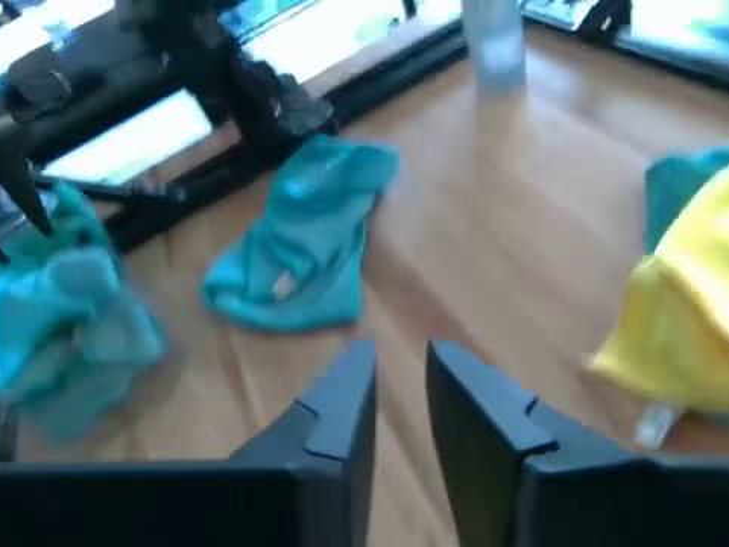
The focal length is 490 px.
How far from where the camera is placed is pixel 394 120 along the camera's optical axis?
60.0cm

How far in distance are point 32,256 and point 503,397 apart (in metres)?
0.492

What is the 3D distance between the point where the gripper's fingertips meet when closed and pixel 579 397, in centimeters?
25.1

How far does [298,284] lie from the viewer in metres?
0.451

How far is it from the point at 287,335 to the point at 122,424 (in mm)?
165

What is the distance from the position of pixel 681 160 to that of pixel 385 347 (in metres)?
0.265

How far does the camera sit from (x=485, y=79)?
0.558m

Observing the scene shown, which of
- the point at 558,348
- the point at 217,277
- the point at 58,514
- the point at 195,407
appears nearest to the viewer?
the point at 58,514

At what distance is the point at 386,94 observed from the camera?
631 millimetres

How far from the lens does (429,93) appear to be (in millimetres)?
615

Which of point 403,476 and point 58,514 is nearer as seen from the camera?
point 58,514

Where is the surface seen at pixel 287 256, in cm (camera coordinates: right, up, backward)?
(-7.3, 1.7, -46.7)

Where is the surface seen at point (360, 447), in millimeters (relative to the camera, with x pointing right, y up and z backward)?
(-1, -26, -73)

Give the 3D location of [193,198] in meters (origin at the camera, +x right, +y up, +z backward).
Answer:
(-0.210, 0.092, -0.602)

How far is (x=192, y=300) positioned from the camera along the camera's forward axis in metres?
0.505

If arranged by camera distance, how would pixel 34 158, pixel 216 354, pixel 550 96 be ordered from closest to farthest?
pixel 216 354 < pixel 550 96 < pixel 34 158

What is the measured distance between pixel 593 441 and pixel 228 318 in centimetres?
42.8

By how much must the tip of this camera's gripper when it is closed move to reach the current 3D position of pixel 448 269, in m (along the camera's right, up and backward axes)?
(0.062, 0.022, -0.311)

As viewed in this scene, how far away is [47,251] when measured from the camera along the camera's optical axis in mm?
453

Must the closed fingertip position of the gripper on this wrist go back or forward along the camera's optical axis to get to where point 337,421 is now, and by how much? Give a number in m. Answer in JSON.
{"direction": "back", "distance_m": 0.041}

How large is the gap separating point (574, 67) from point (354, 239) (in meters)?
0.322

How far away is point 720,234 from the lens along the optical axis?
1.021ft

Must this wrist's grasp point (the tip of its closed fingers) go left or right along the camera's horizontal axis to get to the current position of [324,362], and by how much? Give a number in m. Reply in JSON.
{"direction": "left", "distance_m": 0.042}

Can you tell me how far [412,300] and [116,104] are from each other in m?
0.696

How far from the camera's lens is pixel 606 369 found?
317 millimetres

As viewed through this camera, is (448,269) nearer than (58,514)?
No

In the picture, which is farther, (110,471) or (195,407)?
(195,407)
